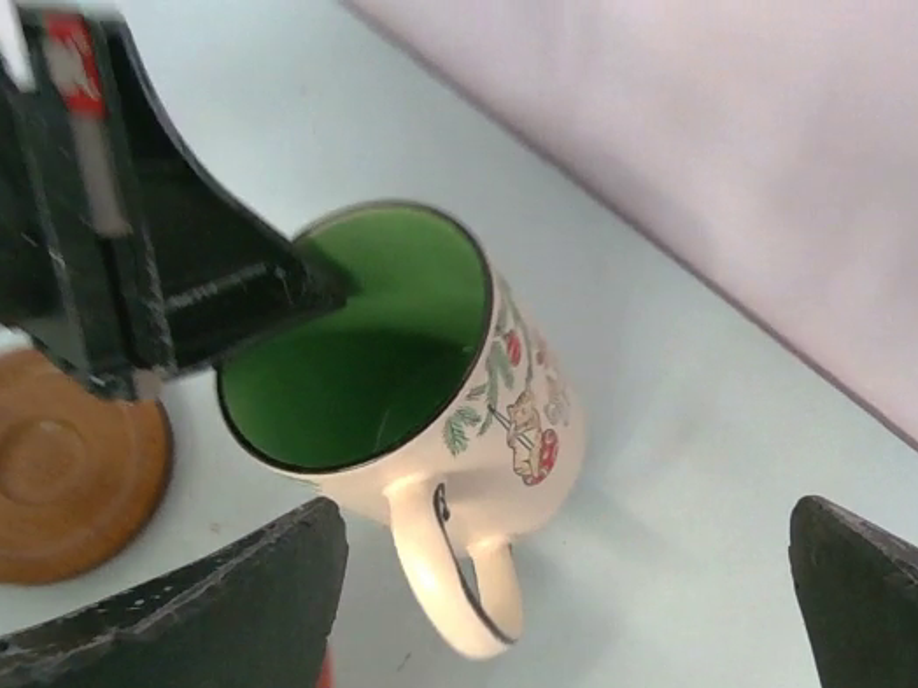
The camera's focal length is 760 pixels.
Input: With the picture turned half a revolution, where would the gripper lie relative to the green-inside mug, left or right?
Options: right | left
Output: left
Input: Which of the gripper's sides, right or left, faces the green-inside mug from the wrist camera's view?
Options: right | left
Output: left
